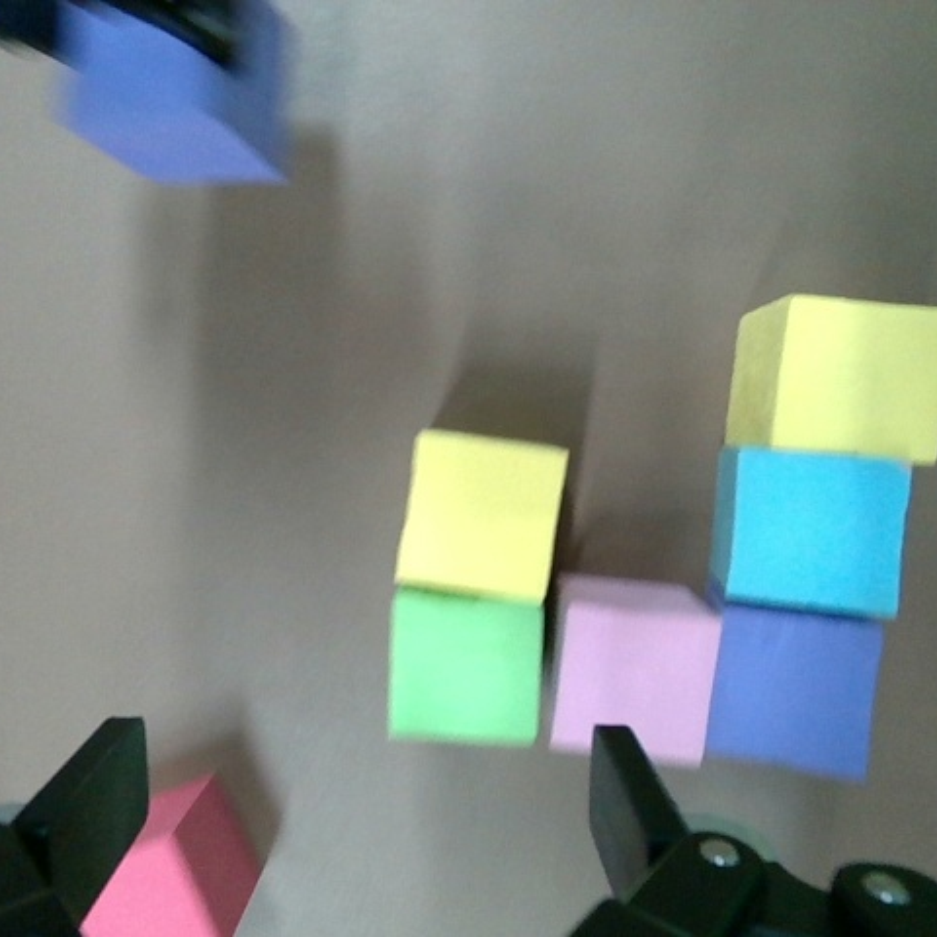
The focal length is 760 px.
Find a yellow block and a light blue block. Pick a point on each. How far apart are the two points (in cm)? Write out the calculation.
Yellow block: at (834, 375), depth: about 28.9 cm
Light blue block: at (809, 535), depth: about 29.0 cm
Offset across the image: about 6.2 cm
Depth offset = 29.0 - 28.9 = 0.1 cm
Distance = sqrt(offset across the image^2 + depth offset^2) = sqrt(6.2^2 + 0.1^2) = 6.2 cm
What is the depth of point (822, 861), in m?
0.359
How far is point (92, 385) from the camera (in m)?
0.374
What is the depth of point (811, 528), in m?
0.290
